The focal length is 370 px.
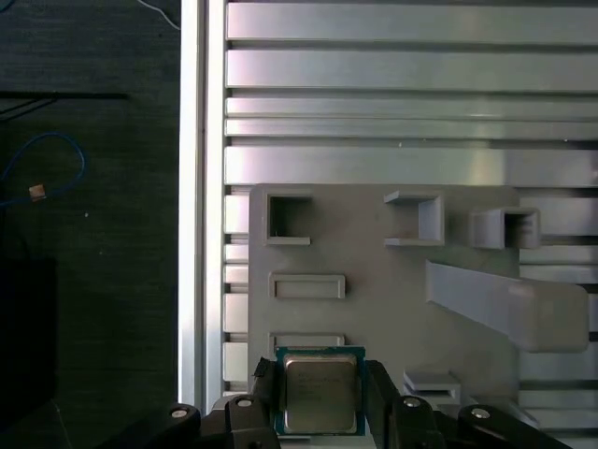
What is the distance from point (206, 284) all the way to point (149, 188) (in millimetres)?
951

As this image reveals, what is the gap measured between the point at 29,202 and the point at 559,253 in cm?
135.8

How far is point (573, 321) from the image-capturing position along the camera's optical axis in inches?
6.11

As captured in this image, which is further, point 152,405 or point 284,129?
point 152,405

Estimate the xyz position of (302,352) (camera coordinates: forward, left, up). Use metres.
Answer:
(0.148, -0.001, -0.049)

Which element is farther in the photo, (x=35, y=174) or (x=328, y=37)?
(x=35, y=174)

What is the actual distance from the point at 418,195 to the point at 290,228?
100 mm

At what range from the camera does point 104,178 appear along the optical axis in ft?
3.774

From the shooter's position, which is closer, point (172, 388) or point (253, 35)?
point (253, 35)

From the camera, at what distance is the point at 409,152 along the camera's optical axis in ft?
0.992

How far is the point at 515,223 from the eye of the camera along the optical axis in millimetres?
276

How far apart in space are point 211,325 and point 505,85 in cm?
31.2

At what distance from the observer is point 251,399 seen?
0.110 m

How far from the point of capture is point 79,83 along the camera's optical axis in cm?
115.9

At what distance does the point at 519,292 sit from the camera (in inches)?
6.36

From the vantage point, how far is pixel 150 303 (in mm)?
1140

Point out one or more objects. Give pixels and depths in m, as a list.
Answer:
- cpu (320,393): 0.144 m
- grey holder block (374,290): 0.294 m

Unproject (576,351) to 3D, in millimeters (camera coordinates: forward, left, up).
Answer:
(156, -118, -52)
